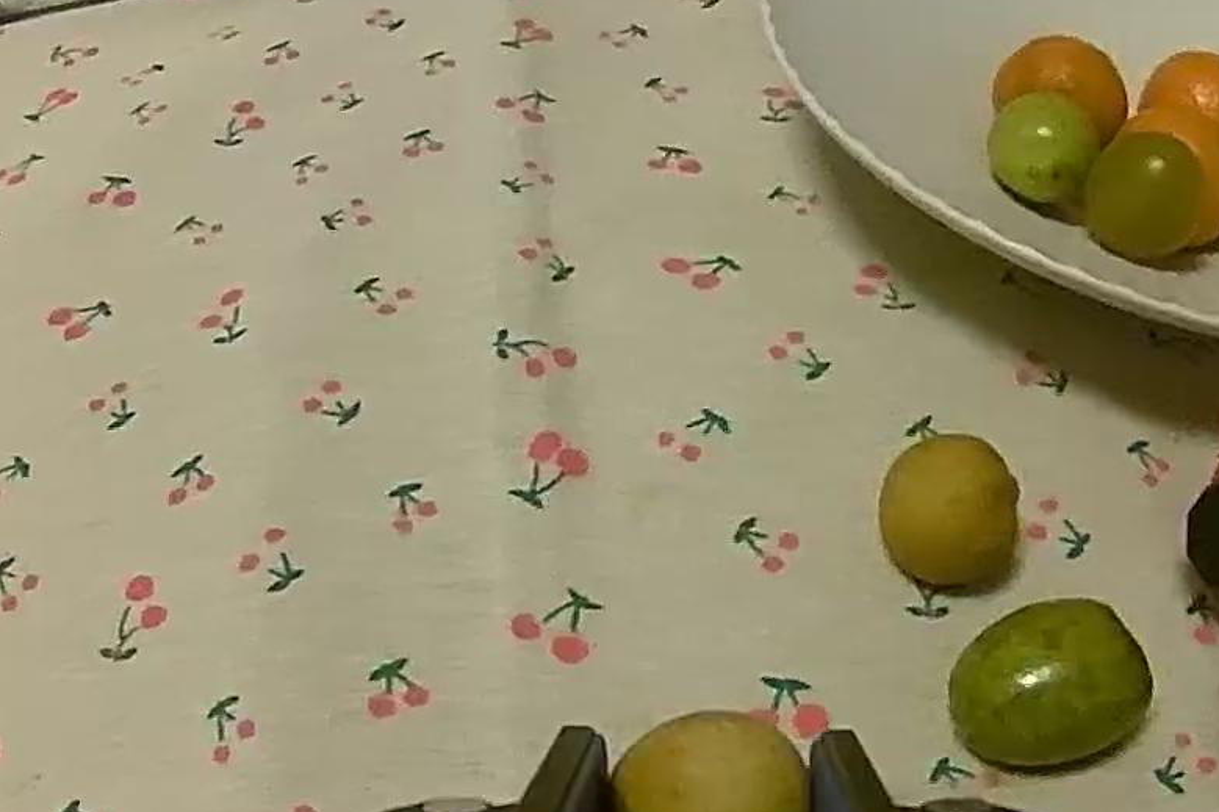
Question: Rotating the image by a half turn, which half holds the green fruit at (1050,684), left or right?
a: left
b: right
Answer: a

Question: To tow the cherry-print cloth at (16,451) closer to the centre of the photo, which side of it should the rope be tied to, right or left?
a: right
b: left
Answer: a

